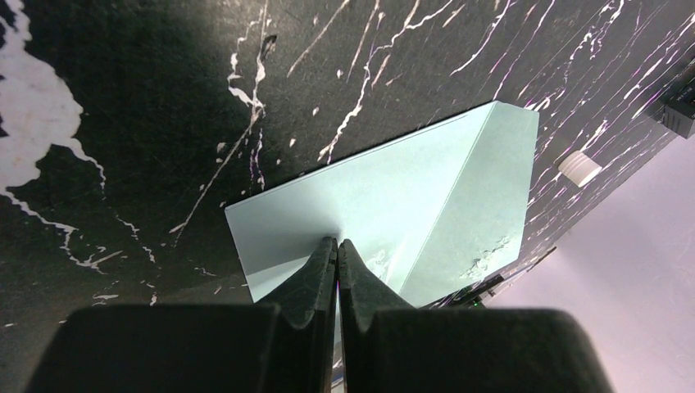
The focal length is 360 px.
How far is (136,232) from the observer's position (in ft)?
0.292

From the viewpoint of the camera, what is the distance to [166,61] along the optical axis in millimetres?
63

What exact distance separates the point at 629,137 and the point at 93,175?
1.394 feet

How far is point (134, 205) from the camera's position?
8.2 cm

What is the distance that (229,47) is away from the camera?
0.067 metres

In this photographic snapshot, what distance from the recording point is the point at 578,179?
26.0cm

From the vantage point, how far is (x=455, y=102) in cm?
12.4

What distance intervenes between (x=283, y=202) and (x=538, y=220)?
37.9 centimetres

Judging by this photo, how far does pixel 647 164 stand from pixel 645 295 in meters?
0.234

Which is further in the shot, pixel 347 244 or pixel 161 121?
pixel 347 244

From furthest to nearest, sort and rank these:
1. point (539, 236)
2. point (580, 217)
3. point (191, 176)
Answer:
point (580, 217), point (539, 236), point (191, 176)

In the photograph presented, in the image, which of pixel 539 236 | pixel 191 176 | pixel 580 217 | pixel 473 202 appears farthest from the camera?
pixel 580 217

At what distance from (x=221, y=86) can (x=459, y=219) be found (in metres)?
0.178

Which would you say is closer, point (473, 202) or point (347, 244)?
point (347, 244)

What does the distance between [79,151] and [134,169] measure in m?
0.011

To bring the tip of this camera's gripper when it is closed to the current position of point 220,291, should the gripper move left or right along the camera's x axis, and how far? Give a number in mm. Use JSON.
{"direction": "left", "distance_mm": 43}

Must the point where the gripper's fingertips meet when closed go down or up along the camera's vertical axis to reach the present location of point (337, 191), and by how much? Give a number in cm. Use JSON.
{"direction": "up", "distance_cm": 2.1}

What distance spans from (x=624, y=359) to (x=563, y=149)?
26.14 inches

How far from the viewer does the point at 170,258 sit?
0.338 feet

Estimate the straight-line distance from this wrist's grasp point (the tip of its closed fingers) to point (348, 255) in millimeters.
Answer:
33

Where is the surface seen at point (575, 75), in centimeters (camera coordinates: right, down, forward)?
(10.9, -5.8, 16.3)

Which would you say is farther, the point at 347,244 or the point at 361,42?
the point at 347,244

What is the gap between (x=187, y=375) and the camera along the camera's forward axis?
0.098 ft

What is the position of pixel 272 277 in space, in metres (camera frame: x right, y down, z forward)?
(-0.028, 0.031, 0.144)

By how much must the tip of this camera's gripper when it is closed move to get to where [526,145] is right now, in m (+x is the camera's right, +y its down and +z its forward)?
(0.099, -0.046, 0.033)

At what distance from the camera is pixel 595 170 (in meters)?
0.255

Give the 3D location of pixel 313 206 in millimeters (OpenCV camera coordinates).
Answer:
(-9, 2, 121)
